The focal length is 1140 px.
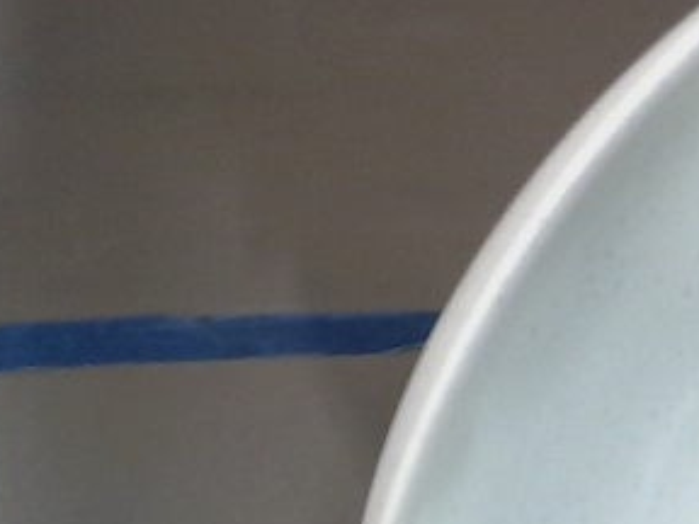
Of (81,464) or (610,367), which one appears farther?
(81,464)

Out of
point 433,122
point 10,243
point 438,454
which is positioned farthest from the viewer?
point 433,122

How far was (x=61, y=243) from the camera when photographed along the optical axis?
227mm

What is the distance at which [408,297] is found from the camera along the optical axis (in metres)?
0.258

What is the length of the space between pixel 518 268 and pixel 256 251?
90 millimetres

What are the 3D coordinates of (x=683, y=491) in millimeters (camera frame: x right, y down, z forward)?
(56, 39, 192)

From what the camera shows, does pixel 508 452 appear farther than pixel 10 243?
No

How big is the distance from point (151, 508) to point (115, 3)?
0.109 meters

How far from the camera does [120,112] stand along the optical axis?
22.4 centimetres

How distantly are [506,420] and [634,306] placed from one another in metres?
0.027

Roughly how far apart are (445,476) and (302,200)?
0.091m

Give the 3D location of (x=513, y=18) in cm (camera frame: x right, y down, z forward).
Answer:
(3.4, -5.0, 24.7)

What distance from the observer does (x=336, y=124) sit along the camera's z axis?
0.788 ft

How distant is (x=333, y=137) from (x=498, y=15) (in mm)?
43

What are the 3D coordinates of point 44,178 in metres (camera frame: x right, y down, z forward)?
(-0.060, -0.016, 0.223)

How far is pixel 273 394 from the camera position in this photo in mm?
253

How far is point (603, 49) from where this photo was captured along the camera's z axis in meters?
0.256

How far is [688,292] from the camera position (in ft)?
0.598

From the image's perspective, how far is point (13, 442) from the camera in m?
0.236

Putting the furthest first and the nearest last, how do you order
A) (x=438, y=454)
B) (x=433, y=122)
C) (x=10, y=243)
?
(x=433, y=122) → (x=10, y=243) → (x=438, y=454)

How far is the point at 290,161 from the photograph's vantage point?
0.784 feet

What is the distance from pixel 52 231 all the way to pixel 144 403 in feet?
0.142

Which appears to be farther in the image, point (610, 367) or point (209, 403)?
point (209, 403)
